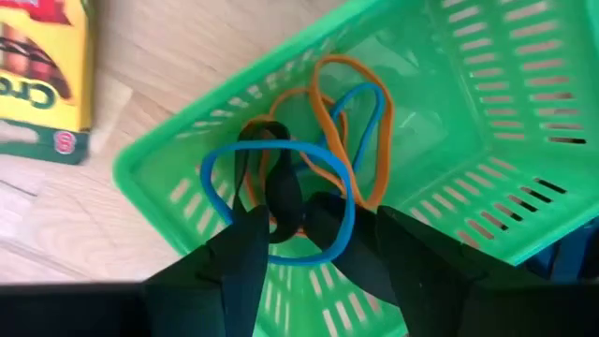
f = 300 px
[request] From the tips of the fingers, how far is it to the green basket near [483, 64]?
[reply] 103 millimetres away.
